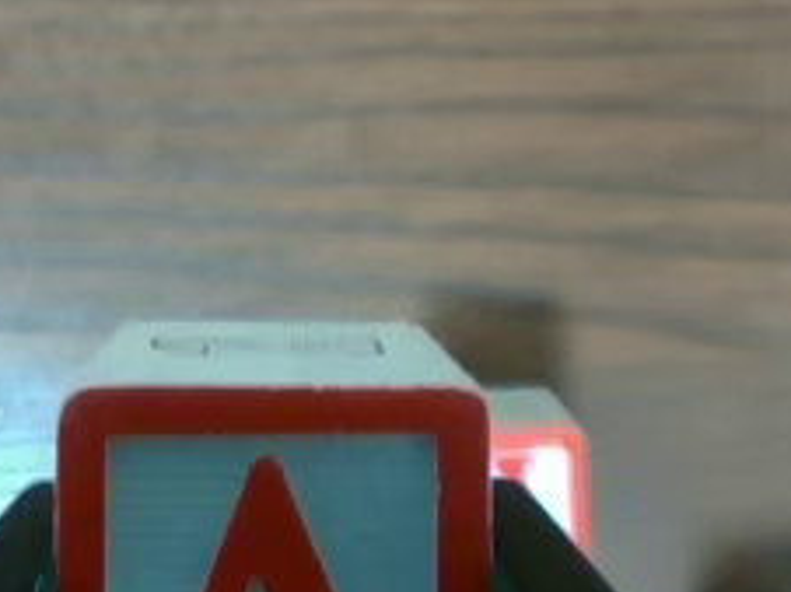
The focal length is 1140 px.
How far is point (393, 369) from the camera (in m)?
0.084
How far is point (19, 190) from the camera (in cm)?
25.8
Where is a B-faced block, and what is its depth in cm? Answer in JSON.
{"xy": [540, 450], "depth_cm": 23.0}
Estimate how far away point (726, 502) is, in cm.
26.1
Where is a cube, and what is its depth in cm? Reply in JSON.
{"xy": [274, 488], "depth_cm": 7.7}
